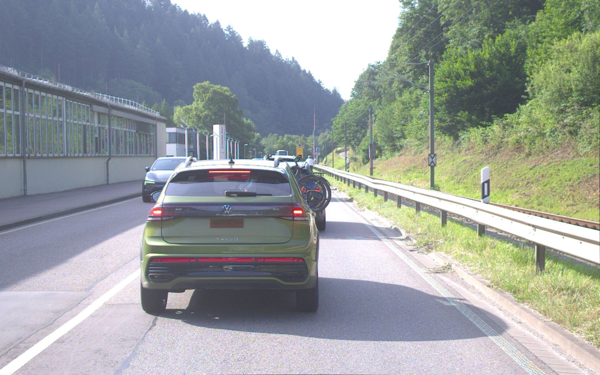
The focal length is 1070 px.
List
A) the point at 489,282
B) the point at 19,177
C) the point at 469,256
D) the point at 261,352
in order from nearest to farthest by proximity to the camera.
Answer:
the point at 261,352, the point at 489,282, the point at 469,256, the point at 19,177

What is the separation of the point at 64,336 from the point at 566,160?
46259mm

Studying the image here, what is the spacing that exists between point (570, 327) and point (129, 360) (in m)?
3.70

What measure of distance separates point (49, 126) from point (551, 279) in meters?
30.9

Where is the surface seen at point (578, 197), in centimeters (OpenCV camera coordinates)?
(1060, 54, 4047)

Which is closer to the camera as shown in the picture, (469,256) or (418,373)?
(418,373)

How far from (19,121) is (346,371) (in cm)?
2970

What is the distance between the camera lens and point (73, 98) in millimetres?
44203

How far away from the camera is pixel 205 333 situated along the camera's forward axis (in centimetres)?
934

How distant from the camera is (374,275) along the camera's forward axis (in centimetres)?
1388

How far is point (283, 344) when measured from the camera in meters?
8.94

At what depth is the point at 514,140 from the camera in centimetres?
6948

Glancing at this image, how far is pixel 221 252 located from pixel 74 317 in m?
1.67

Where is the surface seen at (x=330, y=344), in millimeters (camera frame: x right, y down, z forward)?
(263, 1310, 8784)

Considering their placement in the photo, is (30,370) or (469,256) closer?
(30,370)

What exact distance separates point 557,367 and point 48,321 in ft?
15.4

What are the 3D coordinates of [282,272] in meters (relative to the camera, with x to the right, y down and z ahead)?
(-0.13, 0.77, 9.33)

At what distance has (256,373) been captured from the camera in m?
7.58

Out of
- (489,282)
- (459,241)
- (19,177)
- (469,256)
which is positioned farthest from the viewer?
(19,177)

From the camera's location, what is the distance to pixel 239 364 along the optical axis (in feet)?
25.8

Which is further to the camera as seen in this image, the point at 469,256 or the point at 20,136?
the point at 20,136

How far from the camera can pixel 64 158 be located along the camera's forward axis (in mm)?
42335

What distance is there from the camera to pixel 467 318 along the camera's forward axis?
33.9 feet
